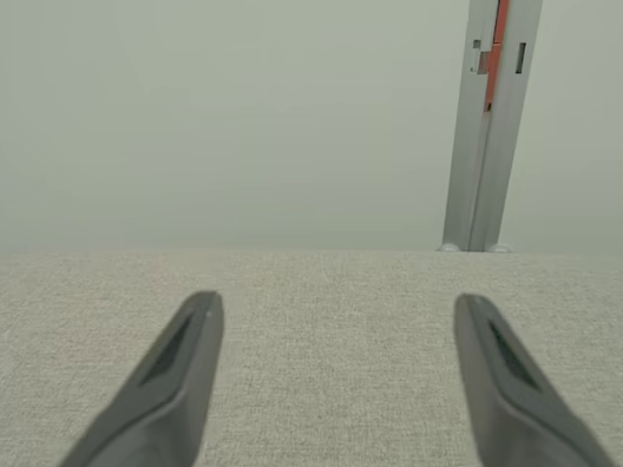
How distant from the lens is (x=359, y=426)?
0.277 m

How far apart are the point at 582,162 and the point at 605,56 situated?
0.129 m

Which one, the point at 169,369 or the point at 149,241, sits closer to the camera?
the point at 169,369

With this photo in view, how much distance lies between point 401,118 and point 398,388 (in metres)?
0.486

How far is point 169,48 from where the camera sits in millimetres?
703

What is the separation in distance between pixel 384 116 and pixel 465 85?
0.103 m

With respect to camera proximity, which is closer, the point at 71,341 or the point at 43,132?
the point at 71,341

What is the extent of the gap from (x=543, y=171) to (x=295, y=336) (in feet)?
1.720

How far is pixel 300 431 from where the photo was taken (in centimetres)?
27.6

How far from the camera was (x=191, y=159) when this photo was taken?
75.9cm

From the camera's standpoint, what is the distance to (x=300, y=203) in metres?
0.780

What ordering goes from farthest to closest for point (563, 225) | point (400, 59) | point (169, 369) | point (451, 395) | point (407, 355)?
point (563, 225), point (400, 59), point (407, 355), point (451, 395), point (169, 369)

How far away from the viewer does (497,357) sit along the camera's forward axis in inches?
3.50

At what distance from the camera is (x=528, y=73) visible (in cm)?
69.9

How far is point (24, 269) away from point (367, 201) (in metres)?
0.446

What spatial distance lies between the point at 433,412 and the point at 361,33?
20.35 inches

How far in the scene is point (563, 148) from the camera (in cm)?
73.5

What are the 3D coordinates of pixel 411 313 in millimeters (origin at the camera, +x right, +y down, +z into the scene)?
(66, 53, 376)

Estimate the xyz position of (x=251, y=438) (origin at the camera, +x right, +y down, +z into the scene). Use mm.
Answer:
(-29, 99, 272)

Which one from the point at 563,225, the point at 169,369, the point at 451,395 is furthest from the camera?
the point at 563,225

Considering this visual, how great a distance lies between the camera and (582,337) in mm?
346

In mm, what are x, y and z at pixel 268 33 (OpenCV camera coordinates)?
(-50, -233, 693)

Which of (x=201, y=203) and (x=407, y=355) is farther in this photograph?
(x=201, y=203)
